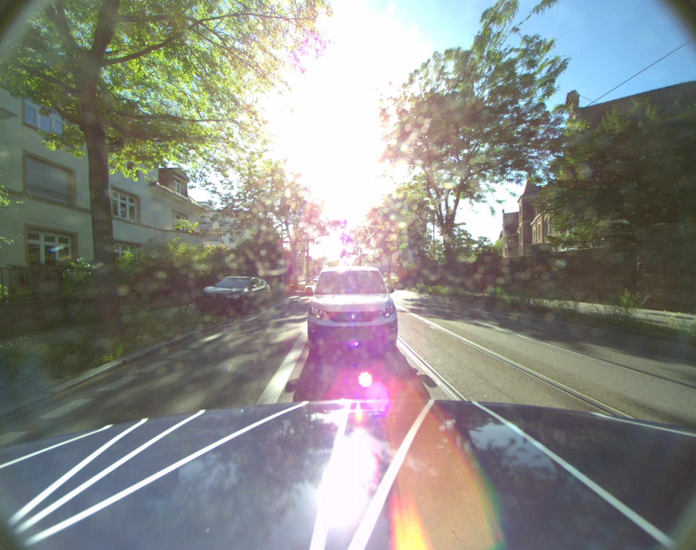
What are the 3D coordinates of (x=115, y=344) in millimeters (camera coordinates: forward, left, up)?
(5233, 5005, -1440)

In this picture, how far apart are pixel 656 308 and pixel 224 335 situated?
539 inches

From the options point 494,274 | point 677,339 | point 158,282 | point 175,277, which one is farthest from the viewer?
point 494,274

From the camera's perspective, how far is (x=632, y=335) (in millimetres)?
5842

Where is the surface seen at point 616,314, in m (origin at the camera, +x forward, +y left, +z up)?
(6.20, -6.78, -0.93)

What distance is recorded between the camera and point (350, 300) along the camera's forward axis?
5.05 metres

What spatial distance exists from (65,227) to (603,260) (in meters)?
24.0

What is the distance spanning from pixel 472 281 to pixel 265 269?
20.8 metres

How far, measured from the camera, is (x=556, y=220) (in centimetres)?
1787

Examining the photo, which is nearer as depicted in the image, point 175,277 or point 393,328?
point 393,328

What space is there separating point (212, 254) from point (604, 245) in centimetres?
2971

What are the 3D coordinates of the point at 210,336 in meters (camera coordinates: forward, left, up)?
(7.40, 4.20, -1.77)

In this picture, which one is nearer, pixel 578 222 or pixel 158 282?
pixel 158 282

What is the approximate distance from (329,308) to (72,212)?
1604cm

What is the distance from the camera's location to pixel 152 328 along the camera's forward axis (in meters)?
6.34

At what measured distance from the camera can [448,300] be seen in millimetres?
14998

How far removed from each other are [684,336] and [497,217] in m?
13.2

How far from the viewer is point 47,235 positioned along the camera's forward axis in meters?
11.3

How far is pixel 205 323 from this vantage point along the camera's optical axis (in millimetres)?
7645

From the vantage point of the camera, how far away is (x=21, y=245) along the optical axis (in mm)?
10274

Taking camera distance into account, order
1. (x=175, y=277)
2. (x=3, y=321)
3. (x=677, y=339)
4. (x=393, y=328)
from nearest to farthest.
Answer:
(x=393, y=328), (x=677, y=339), (x=3, y=321), (x=175, y=277)

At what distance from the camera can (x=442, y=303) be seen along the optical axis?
13.5 metres

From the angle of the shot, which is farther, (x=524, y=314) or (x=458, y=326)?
(x=524, y=314)
